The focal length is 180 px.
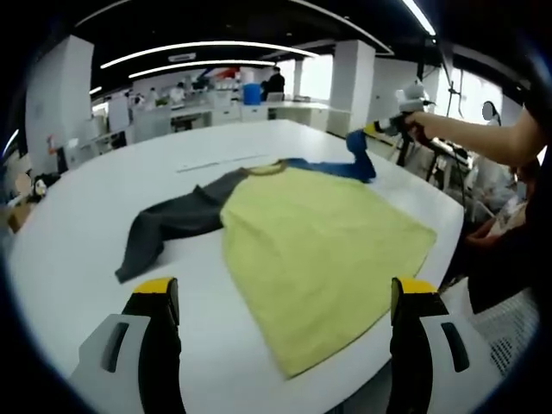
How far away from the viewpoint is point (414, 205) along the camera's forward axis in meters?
0.38

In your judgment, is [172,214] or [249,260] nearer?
[249,260]

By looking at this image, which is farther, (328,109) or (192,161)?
(328,109)

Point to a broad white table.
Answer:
(78, 216)

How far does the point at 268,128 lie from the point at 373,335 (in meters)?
0.94

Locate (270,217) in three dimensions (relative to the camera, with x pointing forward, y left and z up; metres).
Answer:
(0.309, 0.022, -0.026)

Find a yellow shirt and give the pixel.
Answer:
(319,250)

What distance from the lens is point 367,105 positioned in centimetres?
377.7

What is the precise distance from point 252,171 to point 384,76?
5.40 metres

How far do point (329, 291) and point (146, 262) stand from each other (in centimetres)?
25.1

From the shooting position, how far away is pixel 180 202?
1.064ft

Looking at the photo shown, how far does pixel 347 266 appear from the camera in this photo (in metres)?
0.23

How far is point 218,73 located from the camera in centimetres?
482.2

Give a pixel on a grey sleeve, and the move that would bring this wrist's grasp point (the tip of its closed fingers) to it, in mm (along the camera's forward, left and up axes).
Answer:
(168, 226), offset (123, 179, 12)

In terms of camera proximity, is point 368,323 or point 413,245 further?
point 413,245

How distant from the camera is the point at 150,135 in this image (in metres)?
1.36

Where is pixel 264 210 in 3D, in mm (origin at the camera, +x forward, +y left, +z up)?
(321, 33, -15)

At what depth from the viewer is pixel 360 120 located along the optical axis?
3.87m

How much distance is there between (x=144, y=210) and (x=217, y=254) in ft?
0.62

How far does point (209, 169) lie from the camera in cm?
46.5
